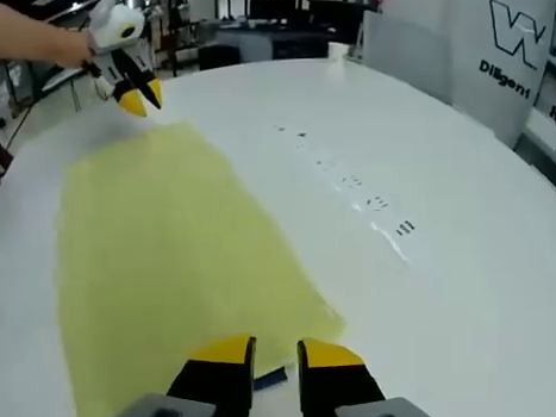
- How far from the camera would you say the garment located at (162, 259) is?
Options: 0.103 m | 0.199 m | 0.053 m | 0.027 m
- 0.199 m
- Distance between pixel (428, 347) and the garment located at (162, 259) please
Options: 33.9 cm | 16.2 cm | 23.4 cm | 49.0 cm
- 23.4 cm
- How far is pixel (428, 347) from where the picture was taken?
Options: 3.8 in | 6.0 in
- 6.0 in
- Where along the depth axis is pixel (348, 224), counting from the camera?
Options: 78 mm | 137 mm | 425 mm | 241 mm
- 241 mm
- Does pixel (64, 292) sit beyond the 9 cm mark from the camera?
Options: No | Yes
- Yes
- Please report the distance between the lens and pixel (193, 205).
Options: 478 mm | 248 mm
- 248 mm
